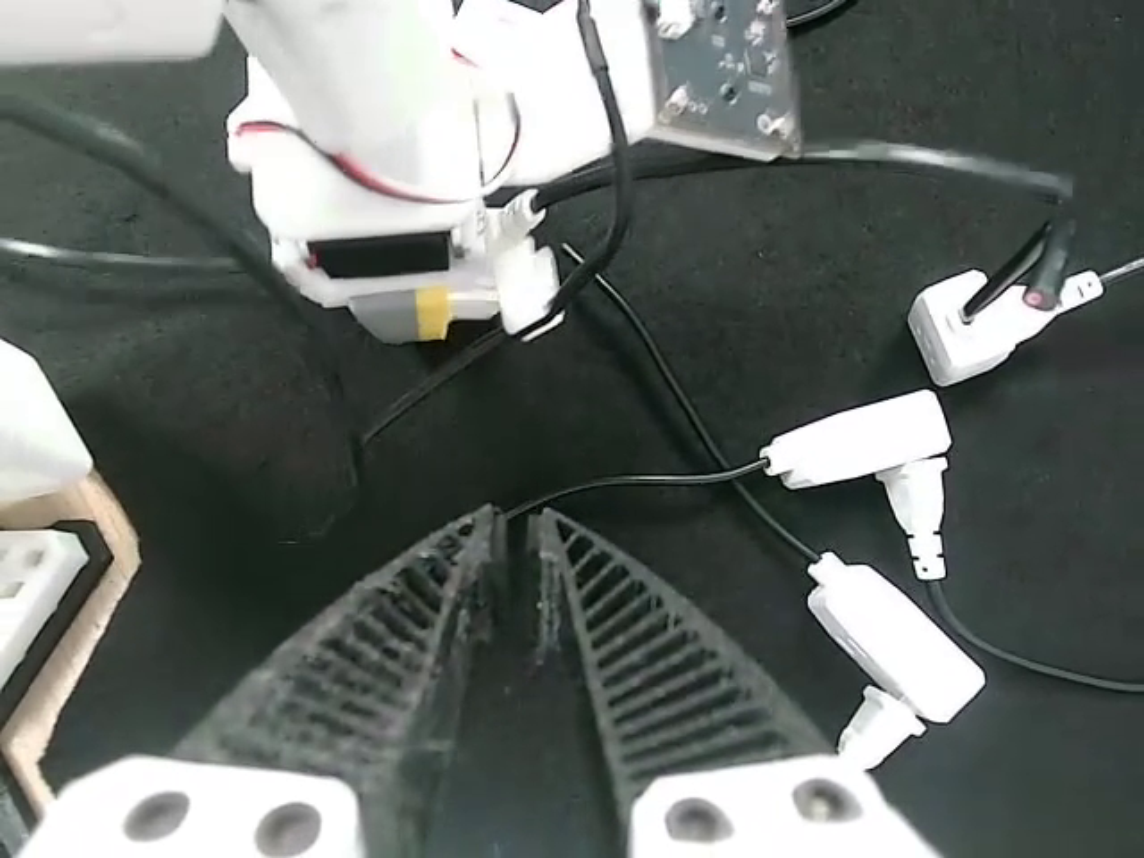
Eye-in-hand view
**What gripper opening do I need for the white adapter at 880,437 in m? Number only.**
0.021

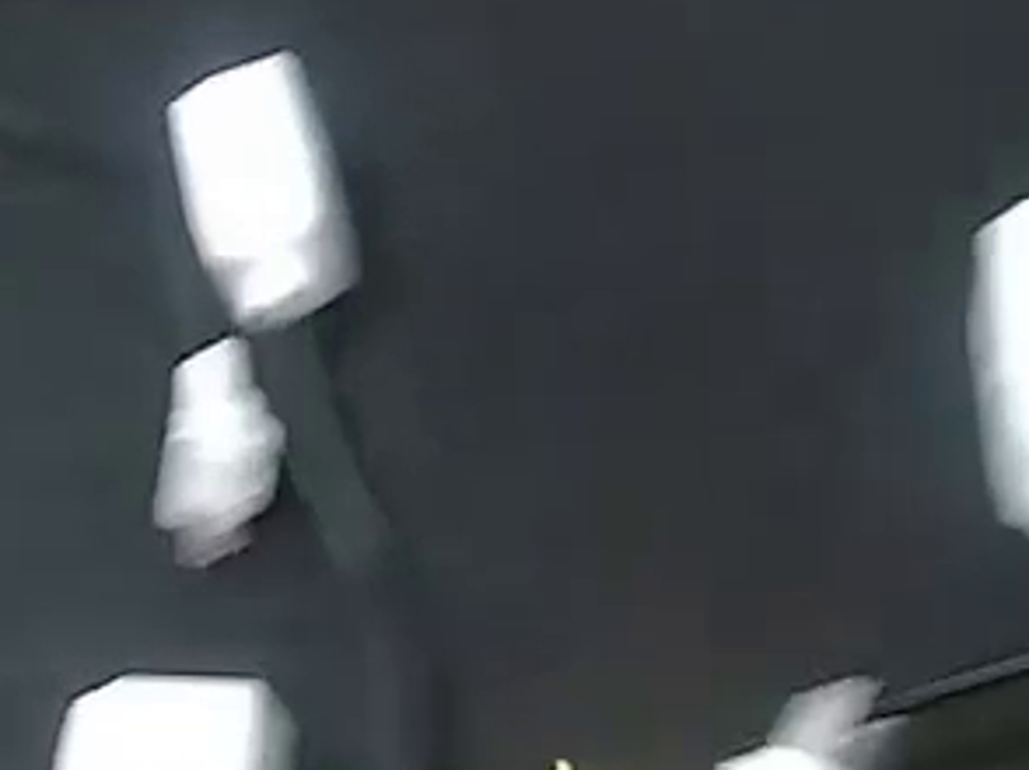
**What gripper opening do I need for the white plug at 260,190 in m? Number only.**
0.036

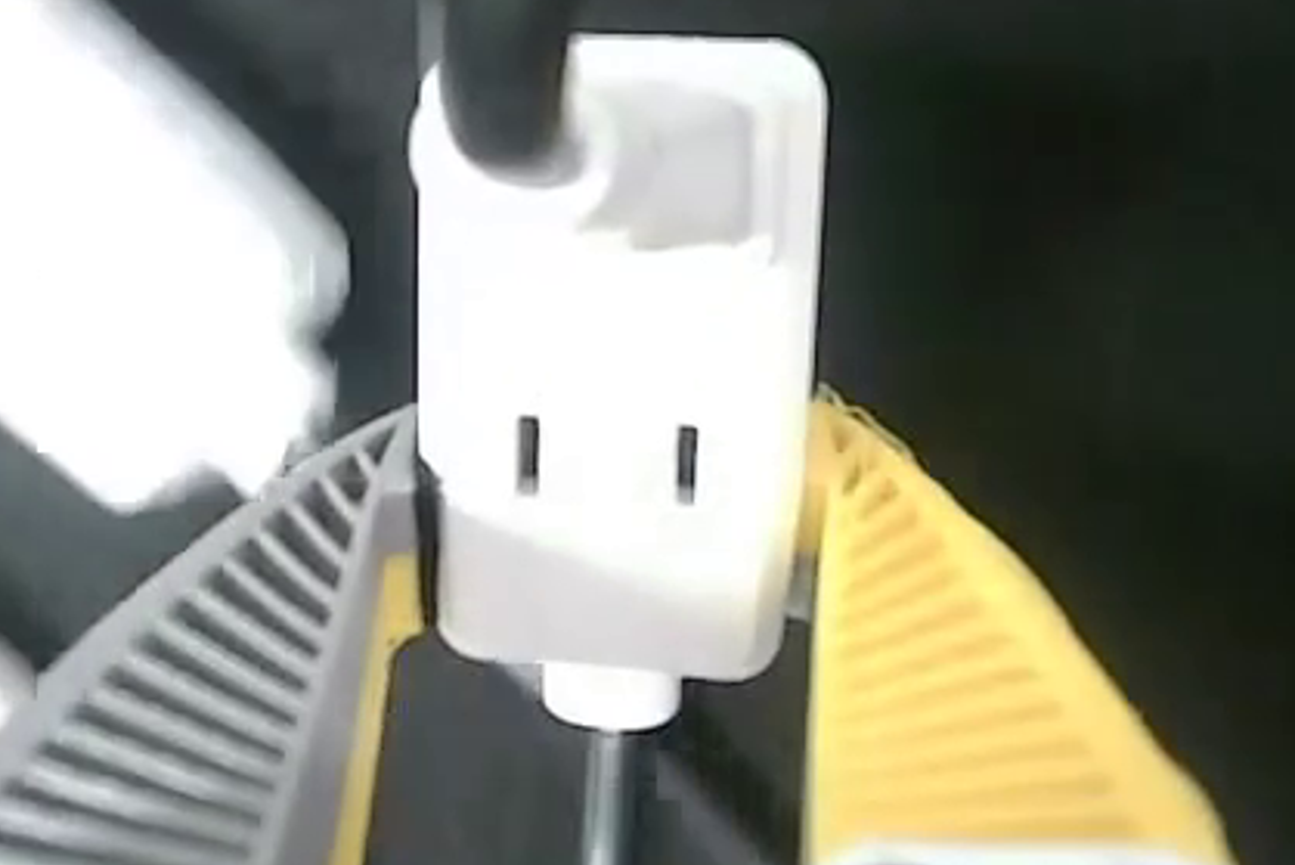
**What gripper opening do I need for the white socket block at 614,308 in m? Number only.**
0.030

